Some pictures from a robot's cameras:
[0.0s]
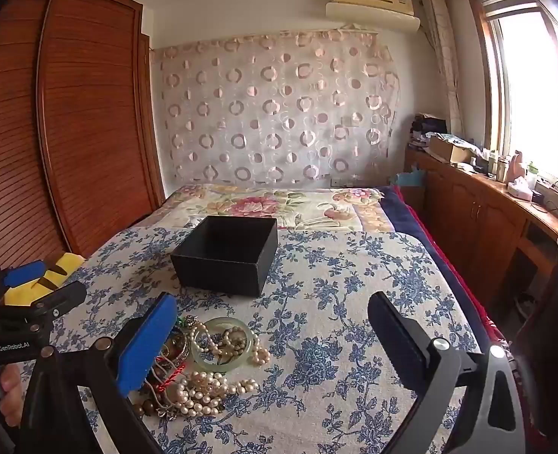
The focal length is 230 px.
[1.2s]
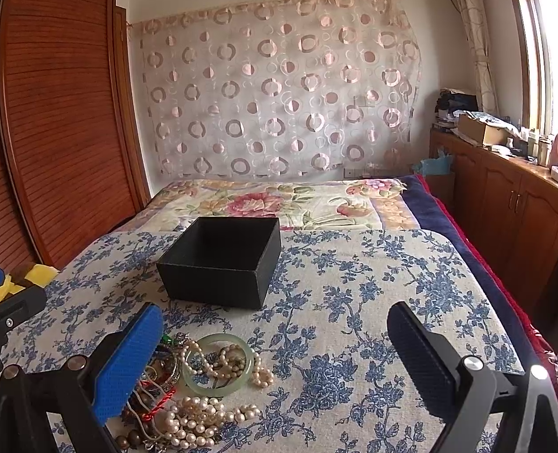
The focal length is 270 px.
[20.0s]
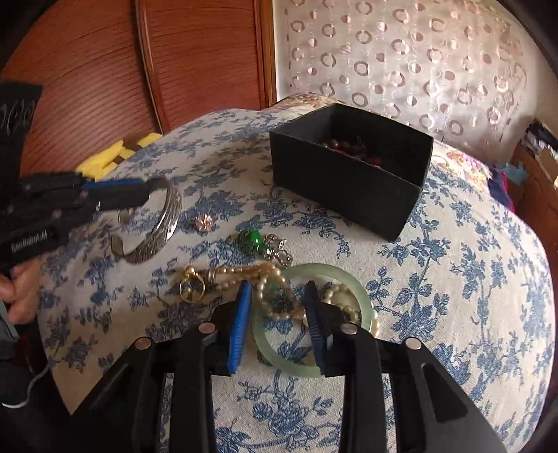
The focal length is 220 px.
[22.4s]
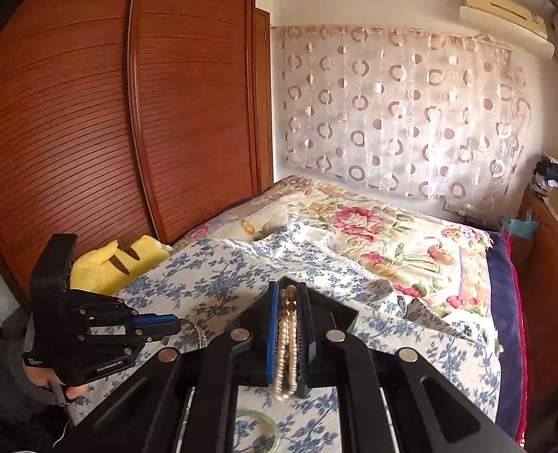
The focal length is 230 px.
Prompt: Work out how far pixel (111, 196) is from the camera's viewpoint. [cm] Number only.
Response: 75.2

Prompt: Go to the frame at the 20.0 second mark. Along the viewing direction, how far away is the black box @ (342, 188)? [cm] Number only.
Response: 15.8

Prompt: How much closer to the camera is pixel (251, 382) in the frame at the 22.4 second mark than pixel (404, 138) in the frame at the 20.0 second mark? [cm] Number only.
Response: 12.7

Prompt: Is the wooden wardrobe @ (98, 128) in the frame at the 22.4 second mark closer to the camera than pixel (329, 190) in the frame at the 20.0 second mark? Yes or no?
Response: No

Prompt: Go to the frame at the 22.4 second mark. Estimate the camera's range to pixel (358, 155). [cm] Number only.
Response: 193.4

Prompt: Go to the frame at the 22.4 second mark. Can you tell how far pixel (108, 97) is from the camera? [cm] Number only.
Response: 60.0

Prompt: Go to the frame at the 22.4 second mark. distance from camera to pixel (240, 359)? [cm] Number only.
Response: 7.1

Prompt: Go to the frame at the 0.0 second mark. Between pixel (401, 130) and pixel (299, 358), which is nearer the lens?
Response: pixel (299, 358)

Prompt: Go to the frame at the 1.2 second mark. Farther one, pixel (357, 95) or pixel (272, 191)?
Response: pixel (357, 95)

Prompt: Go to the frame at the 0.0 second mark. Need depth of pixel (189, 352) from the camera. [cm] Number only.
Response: 22.3

